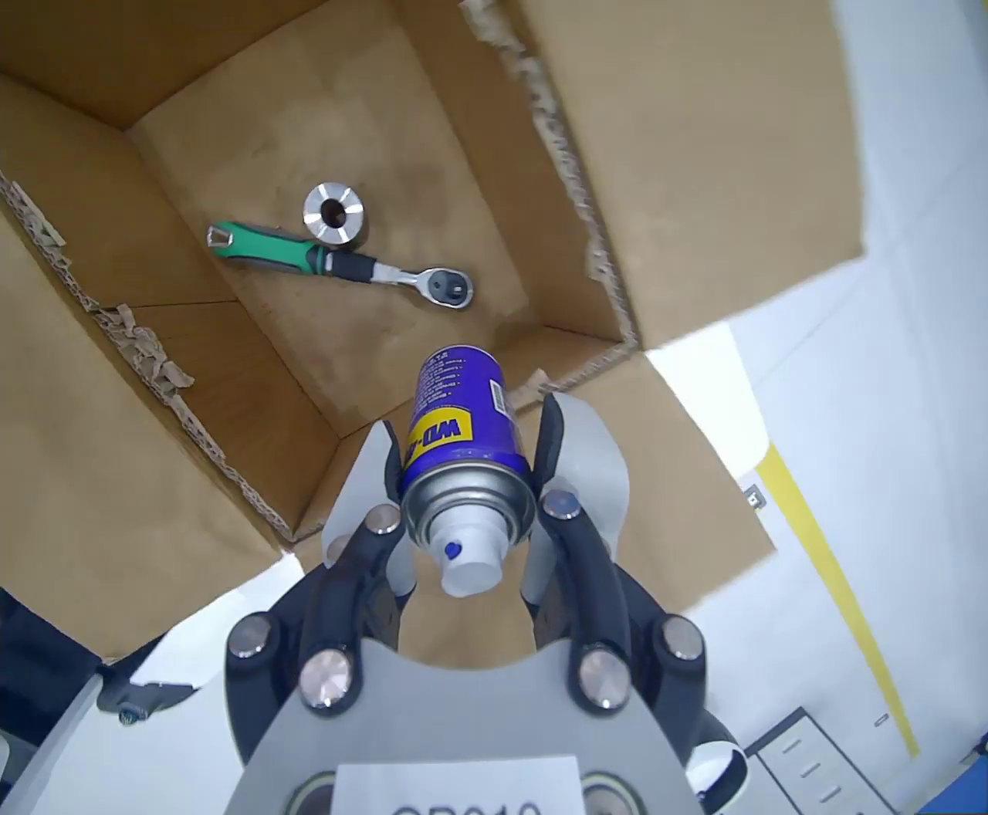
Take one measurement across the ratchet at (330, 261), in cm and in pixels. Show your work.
Physical size ≈ 20.5 cm
Endpoints: (206, 234), (472, 292)
Size in the image = √((472 − 206)² + (292 − 234)²) = 272 px
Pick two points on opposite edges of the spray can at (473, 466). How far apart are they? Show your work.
Physical size ≈ 3.4 cm
Endpoints: (402, 487), (522, 453)
Size in the image = √((522 − 402)² + (487 − 453)²) = 125 px
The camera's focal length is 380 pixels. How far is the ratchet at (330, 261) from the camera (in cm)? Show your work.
Depth = focal length × physical size ÷ size in the image = 380 × 20.5 ÷ 272 = 28.6 cm
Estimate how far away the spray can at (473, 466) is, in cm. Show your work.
Depth = focal length × physical size ÷ size in the image = 380 × 3.4 ÷ 125 = 10.3 cm
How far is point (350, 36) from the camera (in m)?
0.26
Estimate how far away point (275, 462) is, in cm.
24.1
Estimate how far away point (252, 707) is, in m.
0.06
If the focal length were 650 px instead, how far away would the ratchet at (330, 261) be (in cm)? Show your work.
Depth = focal length × physical size ÷ size in the image = 650 × 20.5 ÷ 272 = 49.0 cm
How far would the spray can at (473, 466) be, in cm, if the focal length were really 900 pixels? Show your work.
Depth = focal length × physical size ÷ size in the image = 900 × 3.4 ÷ 125 = 24.5 cm
